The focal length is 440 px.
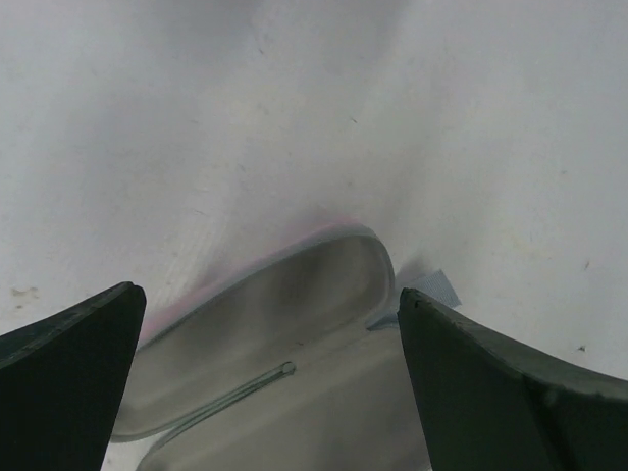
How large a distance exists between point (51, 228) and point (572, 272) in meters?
0.313

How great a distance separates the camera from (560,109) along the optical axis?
280mm

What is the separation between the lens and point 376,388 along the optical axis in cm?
26.2

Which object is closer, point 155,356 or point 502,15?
point 155,356

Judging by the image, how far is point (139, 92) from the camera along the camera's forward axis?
0.256 m

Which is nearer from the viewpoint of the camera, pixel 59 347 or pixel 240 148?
pixel 59 347

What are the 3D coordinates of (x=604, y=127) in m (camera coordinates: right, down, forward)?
(0.178, -0.066, 0.283)

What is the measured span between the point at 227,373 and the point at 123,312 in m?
0.139

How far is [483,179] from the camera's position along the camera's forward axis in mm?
274

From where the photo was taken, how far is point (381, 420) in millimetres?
261

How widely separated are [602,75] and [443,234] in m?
0.141

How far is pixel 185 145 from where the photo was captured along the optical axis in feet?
0.843

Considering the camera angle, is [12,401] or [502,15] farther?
[502,15]

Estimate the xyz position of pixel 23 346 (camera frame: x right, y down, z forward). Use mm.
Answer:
(-59, 23, 85)

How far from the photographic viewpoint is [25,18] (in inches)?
9.89

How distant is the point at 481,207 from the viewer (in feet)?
0.895

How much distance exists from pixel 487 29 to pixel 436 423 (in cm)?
25.2

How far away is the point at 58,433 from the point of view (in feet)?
0.298

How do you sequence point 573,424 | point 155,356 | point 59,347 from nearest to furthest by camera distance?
point 573,424 → point 59,347 → point 155,356

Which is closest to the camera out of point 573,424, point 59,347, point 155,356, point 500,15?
point 573,424

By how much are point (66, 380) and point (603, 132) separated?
0.314 meters

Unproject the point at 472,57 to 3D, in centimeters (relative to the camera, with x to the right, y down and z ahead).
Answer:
(9.6, -10.8, 27.6)

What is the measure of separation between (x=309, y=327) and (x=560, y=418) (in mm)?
203
